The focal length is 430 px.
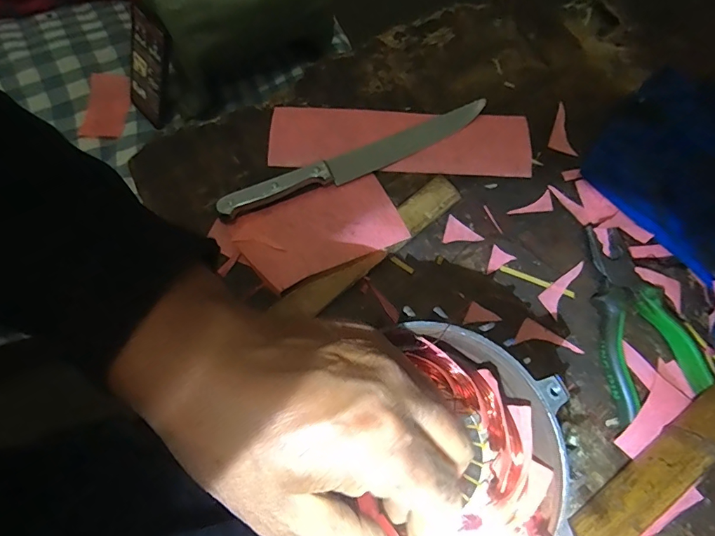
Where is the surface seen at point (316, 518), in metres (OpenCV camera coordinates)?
(-0.016, 0.097, 0.166)

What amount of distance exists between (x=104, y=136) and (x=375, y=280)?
1.758 ft

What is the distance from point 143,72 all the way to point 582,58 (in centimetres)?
59.5

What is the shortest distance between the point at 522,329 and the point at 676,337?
13.2 cm

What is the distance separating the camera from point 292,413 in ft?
0.499

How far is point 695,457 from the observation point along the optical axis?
0.317 metres

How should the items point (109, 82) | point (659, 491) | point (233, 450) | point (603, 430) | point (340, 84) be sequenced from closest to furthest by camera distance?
point (233, 450)
point (659, 491)
point (603, 430)
point (340, 84)
point (109, 82)

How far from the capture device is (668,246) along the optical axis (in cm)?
40.9

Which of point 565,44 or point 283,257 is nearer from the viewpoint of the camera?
point 283,257

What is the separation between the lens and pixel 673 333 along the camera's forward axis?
38.3 cm

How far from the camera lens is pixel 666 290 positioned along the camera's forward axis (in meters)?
0.400

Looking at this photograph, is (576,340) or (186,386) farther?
(576,340)

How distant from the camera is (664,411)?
35.7 cm

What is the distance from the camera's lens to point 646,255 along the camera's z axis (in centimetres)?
41.8

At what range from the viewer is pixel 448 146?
44.6cm

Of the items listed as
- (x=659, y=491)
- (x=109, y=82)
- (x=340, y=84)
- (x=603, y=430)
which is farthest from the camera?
(x=109, y=82)

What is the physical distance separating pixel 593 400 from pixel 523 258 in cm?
14.0

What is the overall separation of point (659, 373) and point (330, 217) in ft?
1.069

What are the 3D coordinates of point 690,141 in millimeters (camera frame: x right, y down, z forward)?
(343, -131, 443)

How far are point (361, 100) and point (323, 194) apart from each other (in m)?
0.120

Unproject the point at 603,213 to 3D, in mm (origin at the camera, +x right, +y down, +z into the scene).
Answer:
(242, -54, 424)

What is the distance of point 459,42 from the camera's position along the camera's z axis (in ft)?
1.605

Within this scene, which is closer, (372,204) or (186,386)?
(186,386)
